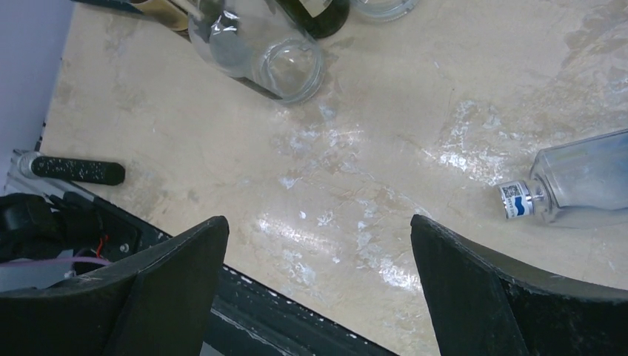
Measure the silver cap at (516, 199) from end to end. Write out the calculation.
Real span ≈ 2.9 cm
Edge pixels: (511, 181), (521, 216)
Span in pixels = sqrt((521 - 511)^2 + (216 - 181)^2) = 36 px
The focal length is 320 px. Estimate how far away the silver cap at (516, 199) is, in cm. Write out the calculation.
Distance from the camera = focal length * real span / span in pixels = 320 * 2.9 / 36 = 25.8 cm
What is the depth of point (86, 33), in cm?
59.4
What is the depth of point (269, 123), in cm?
43.7
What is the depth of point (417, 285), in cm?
35.8
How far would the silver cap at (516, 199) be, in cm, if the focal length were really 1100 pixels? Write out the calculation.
Distance from the camera = focal length * real span / span in pixels = 1100 * 2.9 / 36 = 88.6 cm
